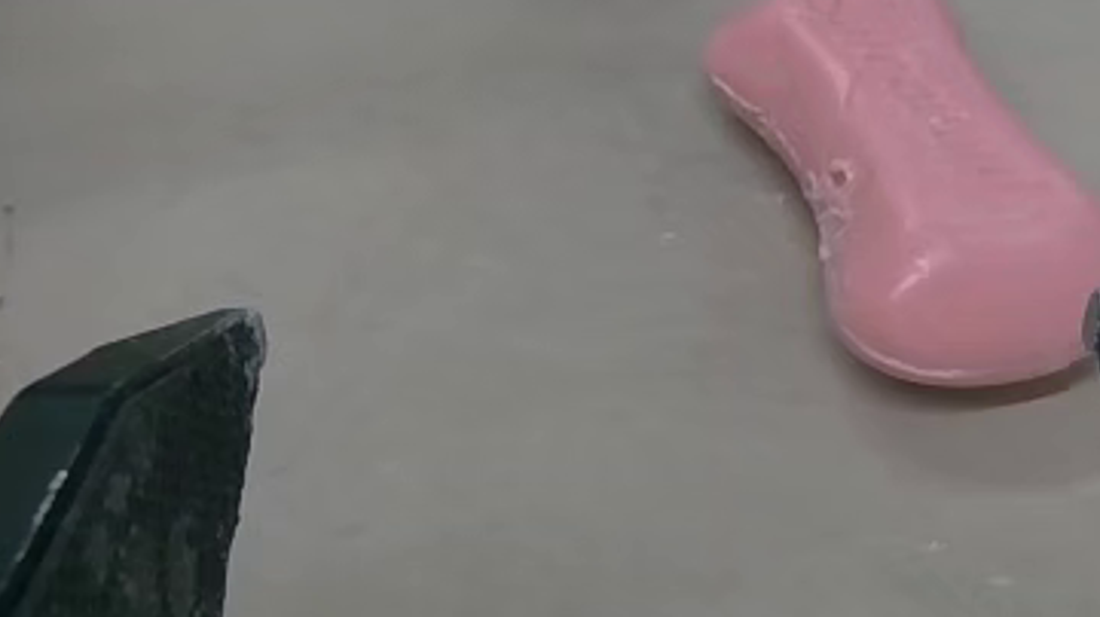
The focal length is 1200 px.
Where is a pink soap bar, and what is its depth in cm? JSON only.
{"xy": [964, 248], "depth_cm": 16.1}
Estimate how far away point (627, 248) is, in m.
0.193
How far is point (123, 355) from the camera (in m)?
0.083
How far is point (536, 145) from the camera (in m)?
0.212
